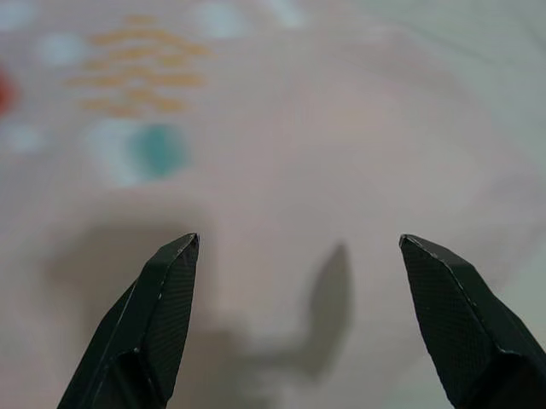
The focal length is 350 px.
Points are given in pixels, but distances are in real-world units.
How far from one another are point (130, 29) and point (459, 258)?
0.203 m

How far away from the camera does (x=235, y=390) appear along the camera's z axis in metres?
0.150

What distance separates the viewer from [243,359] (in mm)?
152

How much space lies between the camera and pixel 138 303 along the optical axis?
76mm

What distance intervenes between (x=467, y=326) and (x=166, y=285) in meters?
0.068

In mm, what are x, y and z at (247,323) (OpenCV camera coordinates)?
(-11, 55, 153)

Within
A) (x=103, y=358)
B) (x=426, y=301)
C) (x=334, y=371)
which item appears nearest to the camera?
(x=103, y=358)

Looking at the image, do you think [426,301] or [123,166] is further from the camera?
[123,166]

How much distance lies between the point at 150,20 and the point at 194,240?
155 millimetres

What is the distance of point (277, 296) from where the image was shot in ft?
0.511

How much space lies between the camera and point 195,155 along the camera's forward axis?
170mm

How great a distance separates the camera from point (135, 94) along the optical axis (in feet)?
0.597

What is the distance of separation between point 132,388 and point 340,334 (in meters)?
0.108

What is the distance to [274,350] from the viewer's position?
0.154 m

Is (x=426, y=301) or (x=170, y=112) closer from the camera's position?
(x=426, y=301)

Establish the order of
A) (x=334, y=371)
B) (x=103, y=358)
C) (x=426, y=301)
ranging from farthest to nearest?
(x=334, y=371)
(x=426, y=301)
(x=103, y=358)

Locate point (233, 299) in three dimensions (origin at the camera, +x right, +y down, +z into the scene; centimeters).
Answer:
(-1.7, 4.4, 15.3)

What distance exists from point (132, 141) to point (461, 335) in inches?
6.22

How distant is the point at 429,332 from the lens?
0.092m

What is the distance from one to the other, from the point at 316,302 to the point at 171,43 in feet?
0.523

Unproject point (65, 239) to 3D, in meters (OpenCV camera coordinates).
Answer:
(-0.089, 0.017, 0.150)

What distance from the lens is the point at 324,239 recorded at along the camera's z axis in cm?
16.2
